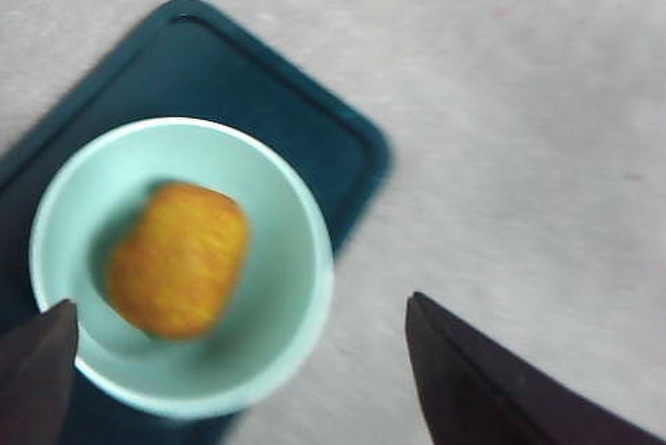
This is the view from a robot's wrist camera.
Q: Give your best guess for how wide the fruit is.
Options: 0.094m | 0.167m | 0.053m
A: 0.053m
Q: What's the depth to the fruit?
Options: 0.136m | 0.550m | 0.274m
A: 0.274m
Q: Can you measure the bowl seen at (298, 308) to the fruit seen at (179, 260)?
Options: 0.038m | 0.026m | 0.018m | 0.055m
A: 0.055m
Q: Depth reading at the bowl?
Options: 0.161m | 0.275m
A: 0.275m
